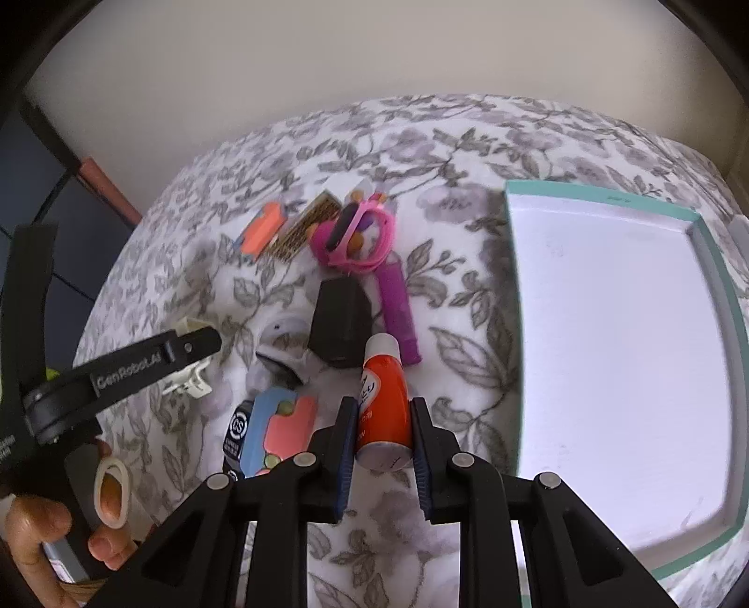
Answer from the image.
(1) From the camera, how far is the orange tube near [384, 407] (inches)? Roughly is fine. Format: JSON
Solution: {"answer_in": 4}
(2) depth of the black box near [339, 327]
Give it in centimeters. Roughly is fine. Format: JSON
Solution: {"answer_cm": 17}
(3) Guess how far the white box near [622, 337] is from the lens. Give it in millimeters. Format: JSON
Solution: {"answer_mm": 148}
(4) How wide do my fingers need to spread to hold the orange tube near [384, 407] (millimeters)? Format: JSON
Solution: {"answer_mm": 19}
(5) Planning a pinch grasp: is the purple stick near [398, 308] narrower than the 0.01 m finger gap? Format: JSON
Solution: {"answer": false}
